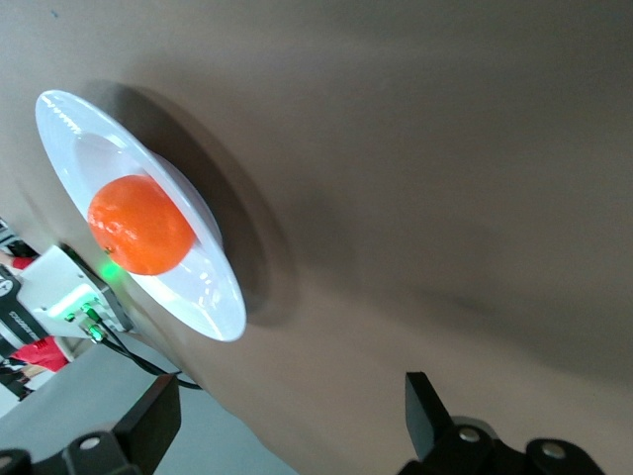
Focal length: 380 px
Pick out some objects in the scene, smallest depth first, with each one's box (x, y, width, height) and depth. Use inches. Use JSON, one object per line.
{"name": "orange fruit", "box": [88, 175, 107, 100], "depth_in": 9.8}
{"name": "white bowl", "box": [36, 90, 210, 251], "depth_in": 11.1}
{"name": "white electronic device", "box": [0, 245, 133, 112], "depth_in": 26.9}

